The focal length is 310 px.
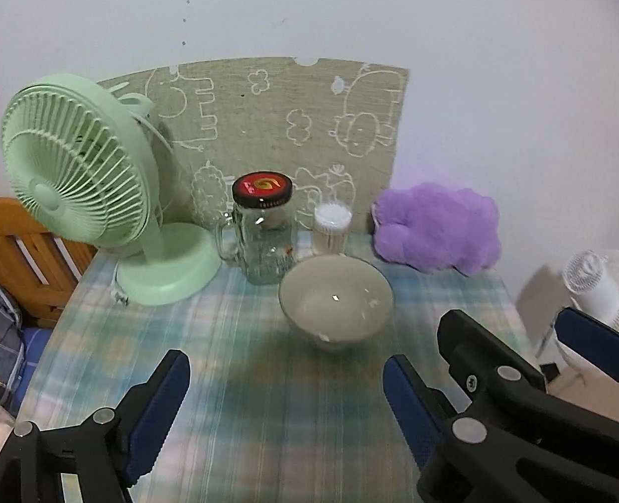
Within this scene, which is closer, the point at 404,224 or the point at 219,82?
the point at 219,82

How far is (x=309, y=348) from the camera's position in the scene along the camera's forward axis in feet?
1.107

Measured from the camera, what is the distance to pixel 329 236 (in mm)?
418

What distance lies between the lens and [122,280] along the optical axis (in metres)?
0.379

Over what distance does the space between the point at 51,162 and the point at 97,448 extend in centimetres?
24.5

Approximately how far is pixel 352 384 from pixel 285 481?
126 millimetres

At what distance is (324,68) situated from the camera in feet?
1.128

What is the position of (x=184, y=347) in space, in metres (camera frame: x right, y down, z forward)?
(-0.146, 0.112, 0.324)

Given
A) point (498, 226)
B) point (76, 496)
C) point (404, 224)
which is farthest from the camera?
point (498, 226)

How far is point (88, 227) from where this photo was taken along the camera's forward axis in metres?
0.241

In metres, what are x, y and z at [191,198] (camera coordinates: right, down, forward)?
(-0.190, -0.088, 0.466)

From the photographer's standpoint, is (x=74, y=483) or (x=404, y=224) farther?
(x=404, y=224)

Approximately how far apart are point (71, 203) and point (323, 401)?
1.037 ft

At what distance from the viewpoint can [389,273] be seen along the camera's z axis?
0.436 metres

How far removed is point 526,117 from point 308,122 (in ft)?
1.143

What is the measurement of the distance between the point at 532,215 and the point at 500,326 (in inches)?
10.43

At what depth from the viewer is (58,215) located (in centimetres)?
22.5

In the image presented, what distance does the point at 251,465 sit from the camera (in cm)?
23.2

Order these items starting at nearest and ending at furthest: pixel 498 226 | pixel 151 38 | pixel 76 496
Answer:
pixel 76 496 → pixel 151 38 → pixel 498 226

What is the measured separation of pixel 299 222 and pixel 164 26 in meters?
0.369

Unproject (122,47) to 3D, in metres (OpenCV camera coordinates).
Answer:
(-0.246, -0.289, 0.292)

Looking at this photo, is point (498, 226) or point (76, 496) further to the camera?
point (498, 226)

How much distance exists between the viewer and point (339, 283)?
0.358 meters
